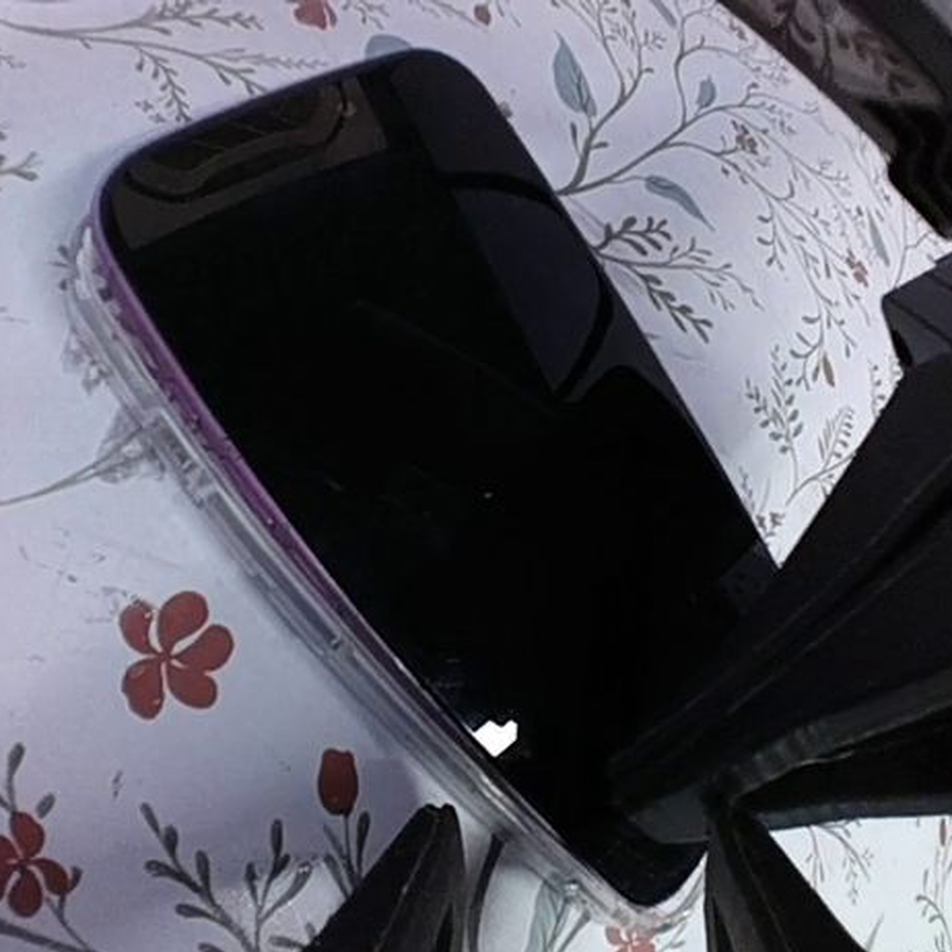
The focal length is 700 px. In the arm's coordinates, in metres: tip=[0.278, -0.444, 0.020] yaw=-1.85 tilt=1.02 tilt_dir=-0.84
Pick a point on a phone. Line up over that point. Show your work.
Phone: pixel (355, 303)
Going straight down, the gripper lands at: (560, 835)
Offset right in the image ≈ -0.043 m
Offset up in the image ≈ 0.071 m
Image right, in the arm's axes = (cos(yaw), sin(yaw)) = (cos(-1.85), sin(-1.85)) = (-0.276, -0.961)
Image up, in the arm's axes = (-sin(yaw), cos(yaw)) = (0.961, -0.276)
Move = offset right × image right + offset up × image up = -0.043 × (-0.276, -0.961) + 0.071 × (0.961, -0.276) = (0.080, 0.022) m
Target = tip + move = (0.278, -0.444) + (0.080, 0.022) = (0.358, -0.422) m
Distance to move = √(0.080² + 0.022²) = 0.083 m
Lined up before moving (within 0.02 m)? 0.083 ≥ 0.02, so no
